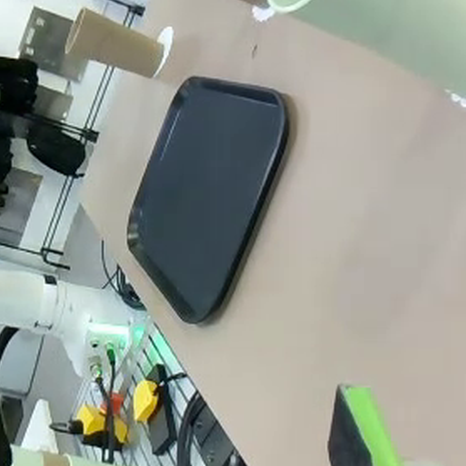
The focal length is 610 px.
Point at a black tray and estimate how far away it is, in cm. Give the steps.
Pixel: (222, 139)
Edges: (163, 293), (245, 86)
Size in the image = √((245 - 163)² + (293 - 86)²) = 223 px
Physical size ≈ 26.2 cm
Distance from the camera = focal length × physical size / size in the image = 610 × 26.2 / 223 = 71.7 cm
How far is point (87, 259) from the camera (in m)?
4.09
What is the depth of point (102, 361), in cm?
112.5
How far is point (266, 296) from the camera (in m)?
0.54
